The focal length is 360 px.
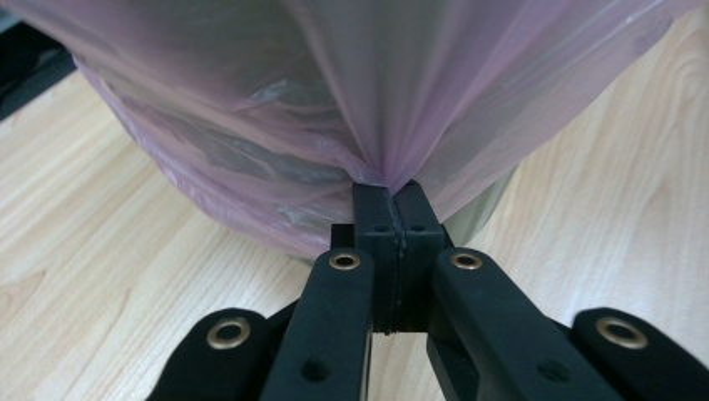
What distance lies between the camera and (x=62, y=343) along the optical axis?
19.1cm

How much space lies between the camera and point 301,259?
0.198 m

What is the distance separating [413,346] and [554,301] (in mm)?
70

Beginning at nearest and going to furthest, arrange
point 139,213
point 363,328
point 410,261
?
point 363,328 → point 410,261 → point 139,213

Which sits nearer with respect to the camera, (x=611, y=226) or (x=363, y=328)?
(x=363, y=328)

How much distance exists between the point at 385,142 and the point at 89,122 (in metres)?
0.303

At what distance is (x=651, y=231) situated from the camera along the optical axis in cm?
18.2

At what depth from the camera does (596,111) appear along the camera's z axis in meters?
0.232

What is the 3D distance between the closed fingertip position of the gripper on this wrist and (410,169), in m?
0.020

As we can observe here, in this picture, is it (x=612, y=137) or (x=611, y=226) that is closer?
(x=611, y=226)

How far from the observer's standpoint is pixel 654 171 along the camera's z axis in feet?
0.661

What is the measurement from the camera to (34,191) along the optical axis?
26.2cm

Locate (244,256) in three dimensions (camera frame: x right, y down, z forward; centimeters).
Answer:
(-6.2, 3.2, 20.6)

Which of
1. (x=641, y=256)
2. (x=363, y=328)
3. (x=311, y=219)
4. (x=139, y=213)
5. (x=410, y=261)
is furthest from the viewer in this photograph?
(x=139, y=213)

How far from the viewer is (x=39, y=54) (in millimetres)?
1647

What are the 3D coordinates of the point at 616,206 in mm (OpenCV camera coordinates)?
(140, 3, 193)

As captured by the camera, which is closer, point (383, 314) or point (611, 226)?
point (383, 314)

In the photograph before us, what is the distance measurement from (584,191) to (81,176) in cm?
33.5

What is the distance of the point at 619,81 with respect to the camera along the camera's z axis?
0.804 ft

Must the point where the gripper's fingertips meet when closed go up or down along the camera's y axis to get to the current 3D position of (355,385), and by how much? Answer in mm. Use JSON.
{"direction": "down", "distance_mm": 17}

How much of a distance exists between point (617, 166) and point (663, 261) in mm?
60

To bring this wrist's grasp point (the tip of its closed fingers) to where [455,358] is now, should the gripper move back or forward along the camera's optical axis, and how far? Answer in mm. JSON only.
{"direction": "back", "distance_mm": 39}

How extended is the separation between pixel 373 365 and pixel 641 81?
25.3 cm

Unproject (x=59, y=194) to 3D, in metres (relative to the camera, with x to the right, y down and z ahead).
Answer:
(-0.211, -0.004, 0.256)

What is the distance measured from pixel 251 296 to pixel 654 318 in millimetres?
191

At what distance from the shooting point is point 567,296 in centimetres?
17.0

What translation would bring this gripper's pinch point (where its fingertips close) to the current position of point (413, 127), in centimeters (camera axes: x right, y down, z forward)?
(0.8, -2.9, -0.6)
